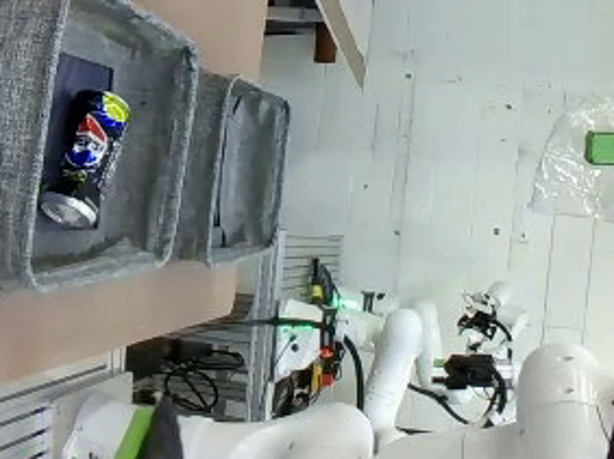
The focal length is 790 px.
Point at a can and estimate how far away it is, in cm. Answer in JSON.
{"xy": [70, 201], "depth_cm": 62.1}
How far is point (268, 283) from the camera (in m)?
2.02
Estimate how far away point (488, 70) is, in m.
3.62
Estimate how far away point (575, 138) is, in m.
0.60
